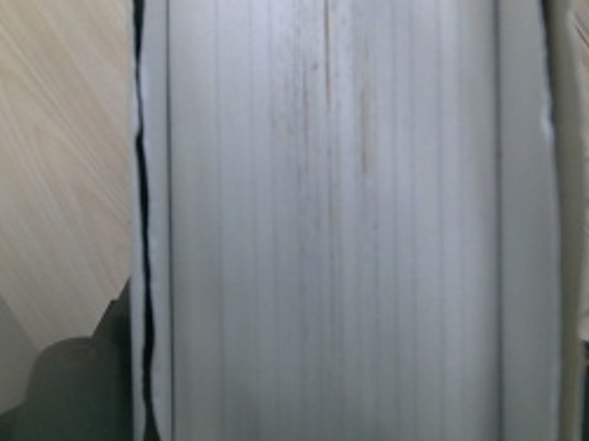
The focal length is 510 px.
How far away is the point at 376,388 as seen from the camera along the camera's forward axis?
62mm

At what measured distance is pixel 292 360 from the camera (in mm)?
63

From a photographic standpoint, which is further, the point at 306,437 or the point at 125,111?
the point at 125,111

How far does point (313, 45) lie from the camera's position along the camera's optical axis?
63mm

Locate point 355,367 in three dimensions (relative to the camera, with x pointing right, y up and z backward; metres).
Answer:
(0.007, -0.018, -0.063)

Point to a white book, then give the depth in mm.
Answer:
(348, 228), 63 mm

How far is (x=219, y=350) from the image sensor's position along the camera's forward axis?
0.206ft

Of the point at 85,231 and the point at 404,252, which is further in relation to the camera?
the point at 85,231

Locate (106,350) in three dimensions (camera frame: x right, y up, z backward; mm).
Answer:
(-28, -20, -74)

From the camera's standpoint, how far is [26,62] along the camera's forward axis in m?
0.279

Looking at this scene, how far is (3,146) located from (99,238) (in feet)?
0.252

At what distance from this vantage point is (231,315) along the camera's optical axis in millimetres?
63

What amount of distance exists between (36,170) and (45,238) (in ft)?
0.128

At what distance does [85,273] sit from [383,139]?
0.252 metres

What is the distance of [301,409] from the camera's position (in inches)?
2.47

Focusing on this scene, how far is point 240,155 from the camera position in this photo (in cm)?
6.3
